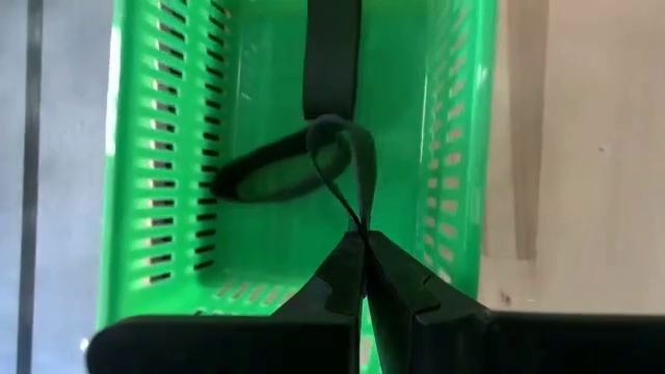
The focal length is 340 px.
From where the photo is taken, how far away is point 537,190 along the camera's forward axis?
0.13 meters

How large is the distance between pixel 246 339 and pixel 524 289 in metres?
0.13

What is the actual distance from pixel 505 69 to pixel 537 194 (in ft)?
0.17

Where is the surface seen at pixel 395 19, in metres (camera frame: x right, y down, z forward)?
(0.025, -0.070, 0.136)

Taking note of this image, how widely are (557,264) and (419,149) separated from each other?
6.9 cm

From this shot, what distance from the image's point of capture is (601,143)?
0.12 metres

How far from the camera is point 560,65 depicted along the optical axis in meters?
0.13

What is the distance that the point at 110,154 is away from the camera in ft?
0.34

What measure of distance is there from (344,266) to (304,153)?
0.07m

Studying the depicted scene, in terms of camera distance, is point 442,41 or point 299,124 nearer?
point 442,41

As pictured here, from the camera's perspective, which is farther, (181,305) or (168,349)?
(181,305)

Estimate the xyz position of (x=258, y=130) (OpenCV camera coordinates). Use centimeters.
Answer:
(-3.4, -2.6, 15.0)

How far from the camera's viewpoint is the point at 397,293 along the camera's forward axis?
6.8cm

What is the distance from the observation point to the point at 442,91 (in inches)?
4.64

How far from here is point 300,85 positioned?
14.5cm

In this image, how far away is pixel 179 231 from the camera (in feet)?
0.43

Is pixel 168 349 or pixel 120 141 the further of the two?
pixel 120 141

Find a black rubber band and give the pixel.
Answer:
(338,156)
